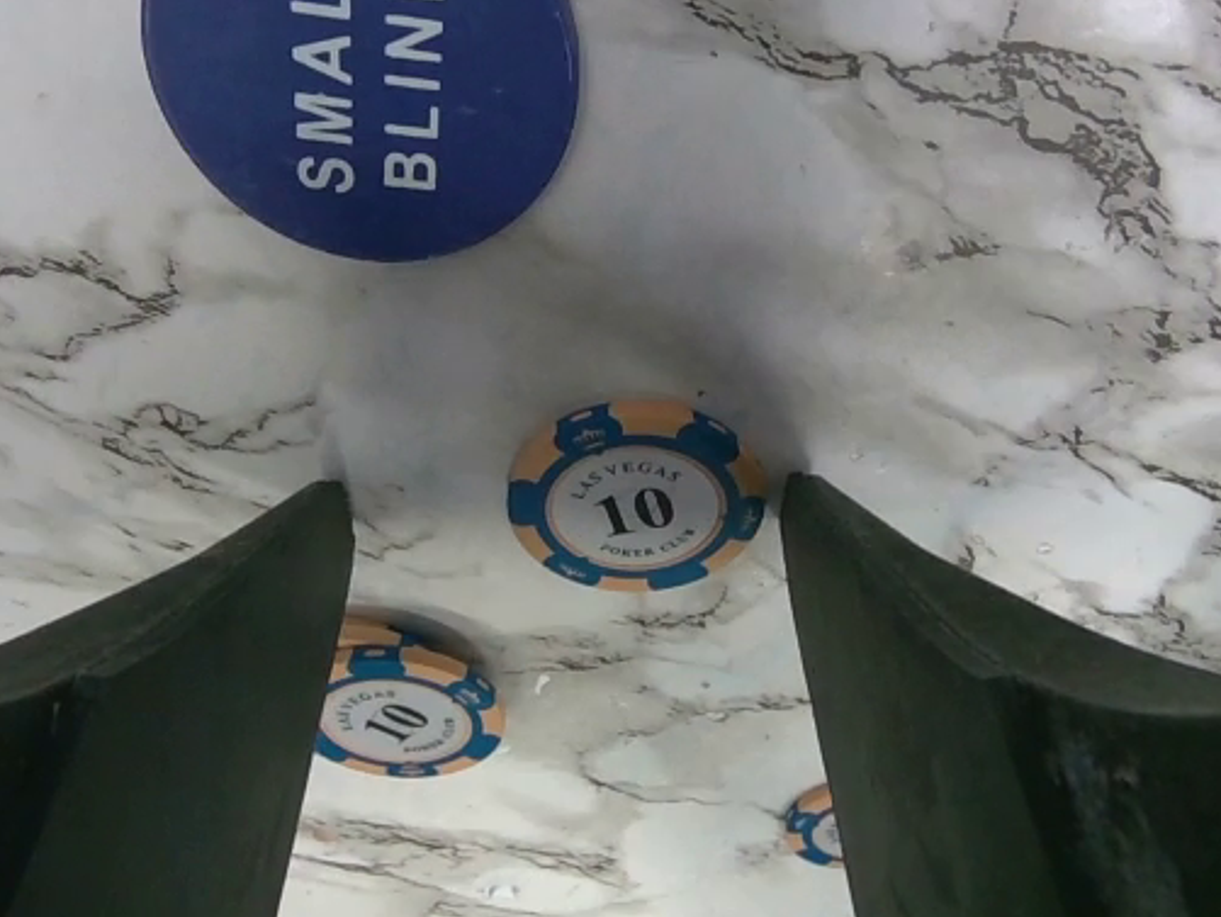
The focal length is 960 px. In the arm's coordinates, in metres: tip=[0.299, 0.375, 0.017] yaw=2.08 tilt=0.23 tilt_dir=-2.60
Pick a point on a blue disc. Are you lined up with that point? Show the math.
Blue disc: at (363, 27)
Spot straight below the gripper: (565, 492)
Gap right in the image ≈ -0.019 m
Gap up in the image ≈ 0.073 m
Image right, in the arm's axes = (cos(yaw), sin(yaw)) = (cos(2.08), sin(2.08)) = (-0.487, 0.873)
Image up, in the arm's axes = (-sin(yaw), cos(yaw)) = (-0.873, -0.487)
Move = gap right × image right + gap up × image up = -0.019 × (-0.487, 0.873) + 0.073 × (-0.873, -0.487) = (-0.054, -0.052) m
Target = tip + move = (0.299, 0.375) + (-0.054, -0.052) = (0.245, 0.323) m
Distance to move = √((-0.054)² + (-0.052)²) = 0.075 m
Lined up (within 0.02 m)? 0.075 ≥ 0.02, so no
